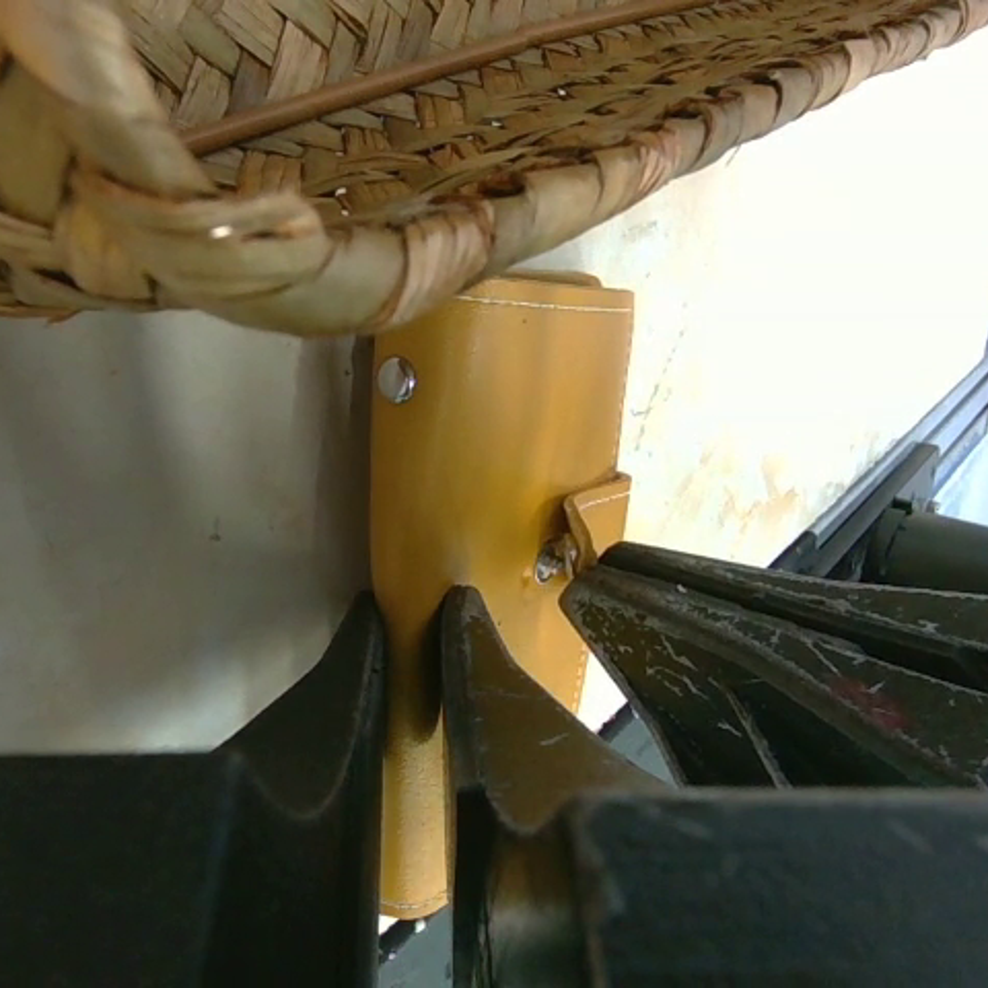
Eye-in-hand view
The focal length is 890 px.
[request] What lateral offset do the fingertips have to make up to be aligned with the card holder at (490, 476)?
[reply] My estimate is 11 mm right.
